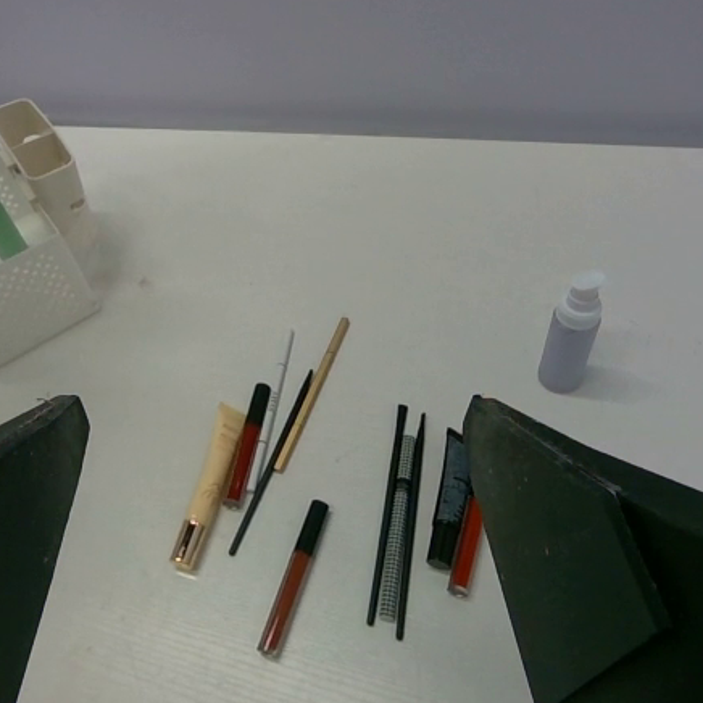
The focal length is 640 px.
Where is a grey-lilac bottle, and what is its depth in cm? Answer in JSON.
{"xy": [571, 332], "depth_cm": 42.8}
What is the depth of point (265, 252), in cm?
62.6
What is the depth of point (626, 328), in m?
0.50
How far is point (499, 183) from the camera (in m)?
0.64
